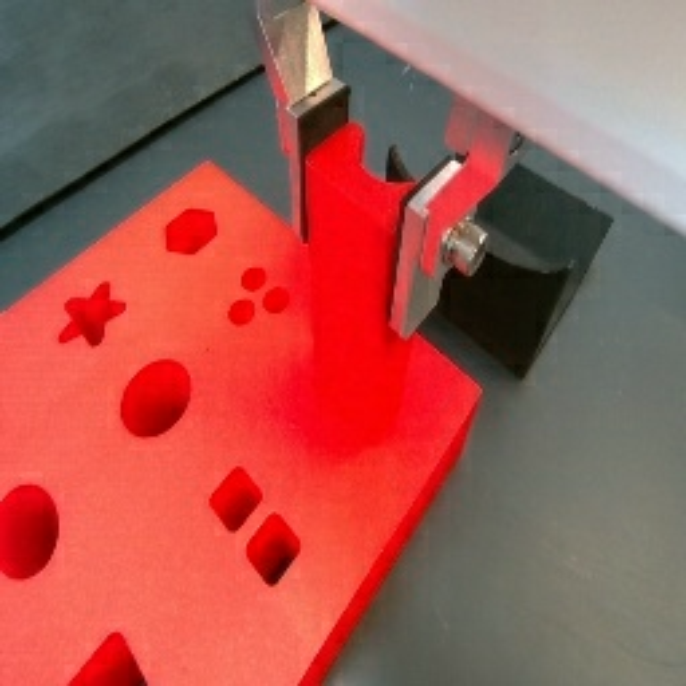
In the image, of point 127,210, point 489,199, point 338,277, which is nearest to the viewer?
point 338,277

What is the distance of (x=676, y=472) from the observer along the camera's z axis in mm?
230

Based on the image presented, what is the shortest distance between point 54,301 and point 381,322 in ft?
0.676

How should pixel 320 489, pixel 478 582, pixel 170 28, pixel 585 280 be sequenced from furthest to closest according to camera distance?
pixel 170 28 > pixel 585 280 > pixel 478 582 > pixel 320 489

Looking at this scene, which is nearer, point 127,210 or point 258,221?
point 258,221

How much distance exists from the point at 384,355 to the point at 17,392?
192mm

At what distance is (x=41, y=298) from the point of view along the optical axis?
0.802ft

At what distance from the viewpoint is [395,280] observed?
129 millimetres

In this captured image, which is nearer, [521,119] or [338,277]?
[521,119]

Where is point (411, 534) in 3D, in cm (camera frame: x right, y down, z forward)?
(3.9, 7.2, 21.3)

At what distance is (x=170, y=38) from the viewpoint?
0.407m

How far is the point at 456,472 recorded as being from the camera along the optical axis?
236 millimetres

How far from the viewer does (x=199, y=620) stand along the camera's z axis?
16.1 cm

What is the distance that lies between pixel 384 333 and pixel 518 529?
0.132 meters

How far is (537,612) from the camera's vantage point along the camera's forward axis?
0.201m

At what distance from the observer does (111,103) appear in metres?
0.382

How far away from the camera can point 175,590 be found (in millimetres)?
166

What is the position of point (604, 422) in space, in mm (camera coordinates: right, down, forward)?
(160, 34, 247)

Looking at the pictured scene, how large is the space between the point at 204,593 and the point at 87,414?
9.6 centimetres

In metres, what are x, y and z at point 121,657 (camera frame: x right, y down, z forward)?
(-0.088, 0.096, 0.171)

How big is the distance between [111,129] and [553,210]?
0.379 meters

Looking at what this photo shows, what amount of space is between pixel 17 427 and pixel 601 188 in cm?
42.4

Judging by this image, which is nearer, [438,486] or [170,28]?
[438,486]
